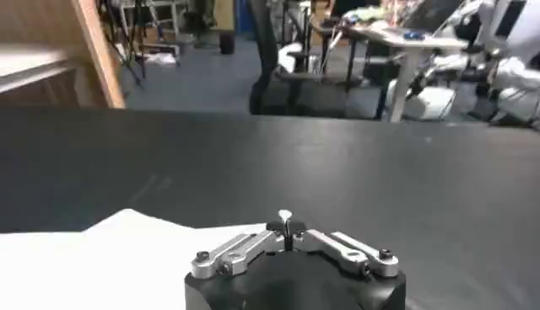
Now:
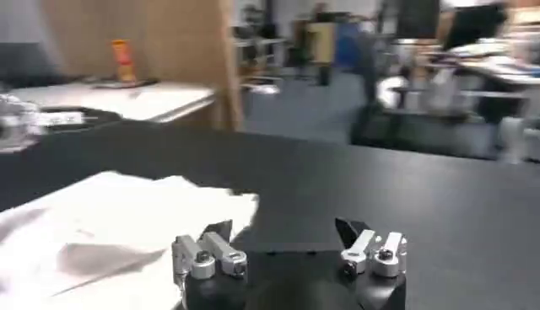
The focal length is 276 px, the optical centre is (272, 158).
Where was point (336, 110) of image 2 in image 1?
[241, 80]
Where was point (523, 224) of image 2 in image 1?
[422, 194]
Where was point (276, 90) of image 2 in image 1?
[174, 59]
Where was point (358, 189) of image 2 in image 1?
[232, 173]
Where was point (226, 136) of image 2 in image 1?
[58, 114]
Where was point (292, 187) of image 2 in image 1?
[137, 182]
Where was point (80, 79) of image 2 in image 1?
out of view
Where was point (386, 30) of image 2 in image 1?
out of view
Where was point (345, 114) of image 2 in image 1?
[250, 84]
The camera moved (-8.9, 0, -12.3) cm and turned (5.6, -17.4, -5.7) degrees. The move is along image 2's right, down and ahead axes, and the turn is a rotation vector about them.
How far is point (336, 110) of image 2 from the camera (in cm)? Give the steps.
In image 1: (241, 80)
Lens distortion: small
Corrected for the turn = (241, 80) rotated by (-5.6, 17.4, 5.7) degrees = (332, 109)
Disparity in x = 332 − 336 = -4 px, too small to triangulate
Depth by eye ≈ 385.2 cm
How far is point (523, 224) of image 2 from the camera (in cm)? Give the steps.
In image 1: (422, 194)
Lens distortion: small
Corrected for the turn = (422, 194) rotated by (-5.6, 17.4, 5.7) degrees = (555, 260)
Disparity in y = 260 − 224 = 36 px
Pixels from centre = 260 − 158 = 102 px
Depth = (focal length × move down − pixels from centre × move ahead) / disparity = (276 × 0 − 102 × (-12.3)) / 36 = (0 − (-1254.6)) / 36 = 1254.6 / 36 = 34.8 cm
